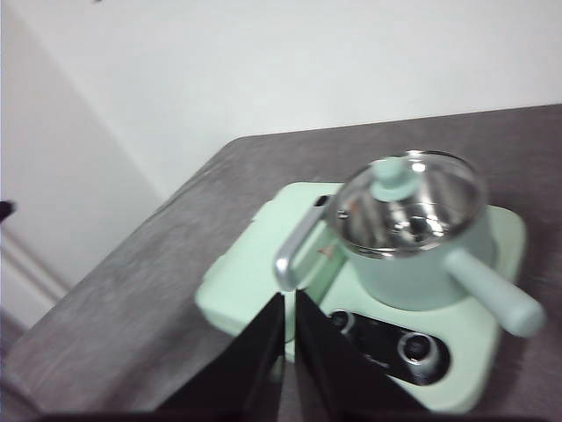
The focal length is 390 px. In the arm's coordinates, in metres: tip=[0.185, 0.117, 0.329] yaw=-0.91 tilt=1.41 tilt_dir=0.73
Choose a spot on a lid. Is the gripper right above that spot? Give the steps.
Lid: pixel (413, 200)
Going straight down, the gripper lands: below the picture
Gap right in the picture: about 0.068 m
Gap up in the picture: about 0.255 m
Picture right, in the arm's axes = (cos(yaw), sin(yaw)) = (cos(-0.91), sin(-0.91)) = (0.614, -0.790)
Picture up, in the arm's axes = (-sin(yaw), cos(yaw)) = (0.790, 0.614)
Move = gap right * picture right + gap up * picture up = 0.068 * (0.614, -0.790) + 0.255 * (0.790, 0.614) = (0.243, 0.103) m
New position = tip + move = (0.185, 0.117) + (0.243, 0.103) = (0.428, 0.220) m
Length of the move = sqrt(0.243^2 + 0.103^2) = 0.264 m
Lined up (within 0.02 m)? 0.264 >= 0.02, so no
